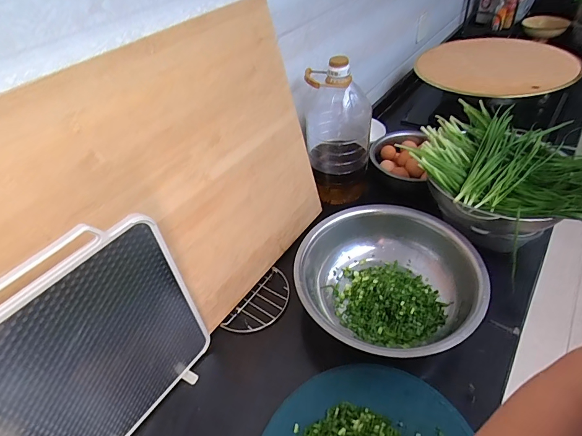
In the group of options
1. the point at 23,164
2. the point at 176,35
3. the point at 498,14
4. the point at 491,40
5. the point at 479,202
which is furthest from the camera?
the point at 498,14

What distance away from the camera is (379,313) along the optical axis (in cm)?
69.5

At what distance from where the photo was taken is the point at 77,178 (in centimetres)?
46.5

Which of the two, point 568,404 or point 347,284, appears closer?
point 568,404

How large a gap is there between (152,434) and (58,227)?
377 millimetres

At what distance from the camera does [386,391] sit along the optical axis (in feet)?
1.991

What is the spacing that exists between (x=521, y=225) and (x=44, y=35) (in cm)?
77.3

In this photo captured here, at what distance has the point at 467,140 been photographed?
0.824 meters

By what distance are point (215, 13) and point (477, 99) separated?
0.729 meters

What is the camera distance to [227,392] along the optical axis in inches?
25.45

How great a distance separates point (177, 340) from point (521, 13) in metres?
2.069

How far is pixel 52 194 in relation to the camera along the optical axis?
1.464 feet

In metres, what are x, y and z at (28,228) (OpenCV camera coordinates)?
(-0.317, 0.012, 0.433)

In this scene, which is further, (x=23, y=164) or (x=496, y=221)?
(x=496, y=221)

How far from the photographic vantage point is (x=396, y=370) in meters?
0.631

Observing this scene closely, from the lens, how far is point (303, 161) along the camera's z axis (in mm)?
835

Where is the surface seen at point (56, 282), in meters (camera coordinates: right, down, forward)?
(-0.257, 0.071, 0.394)

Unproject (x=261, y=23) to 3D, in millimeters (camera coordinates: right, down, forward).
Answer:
(-51, -340, 626)

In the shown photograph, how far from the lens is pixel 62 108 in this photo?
1.431ft

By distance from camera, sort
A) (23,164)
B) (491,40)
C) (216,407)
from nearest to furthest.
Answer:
(23,164)
(216,407)
(491,40)

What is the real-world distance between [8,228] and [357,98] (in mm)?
680

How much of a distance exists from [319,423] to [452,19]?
5.460 feet
